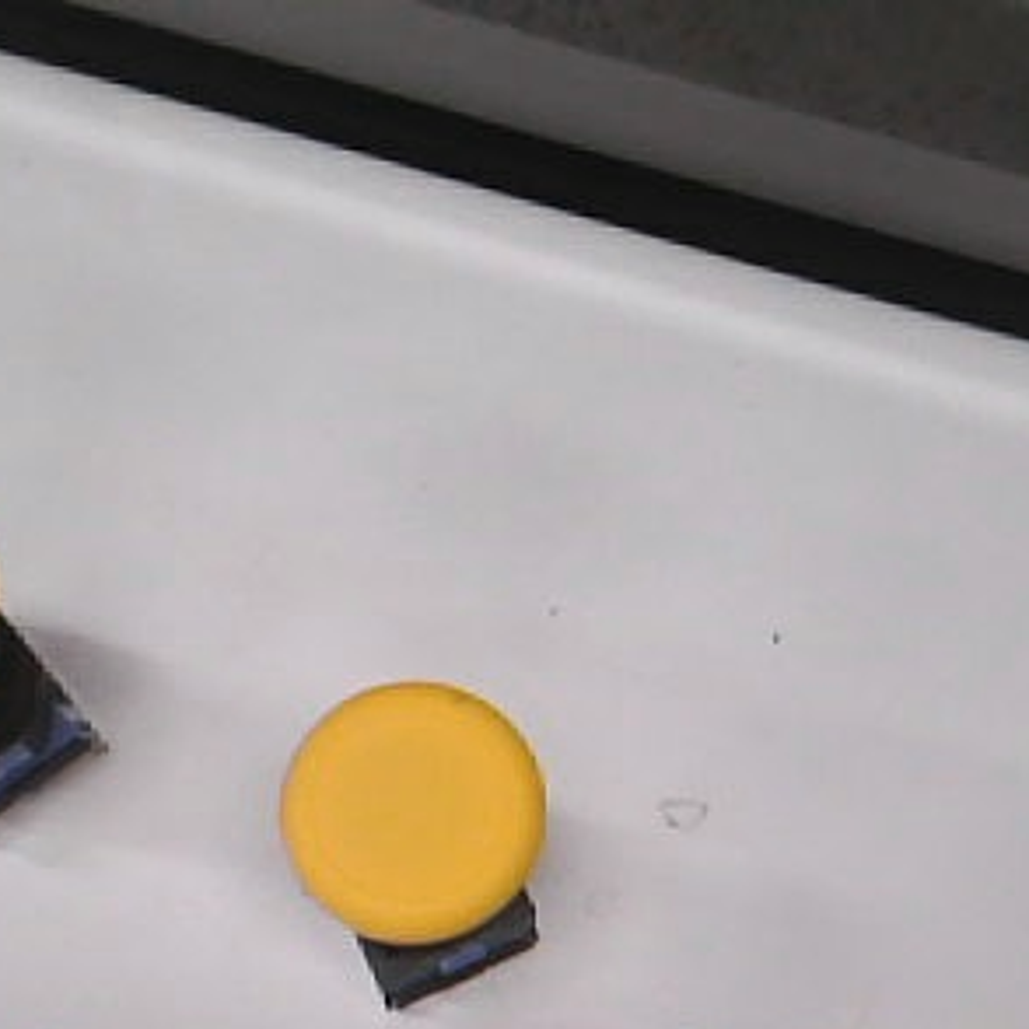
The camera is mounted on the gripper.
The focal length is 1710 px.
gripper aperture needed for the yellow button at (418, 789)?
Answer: 3.7 cm
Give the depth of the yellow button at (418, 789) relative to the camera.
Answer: 24.8 cm
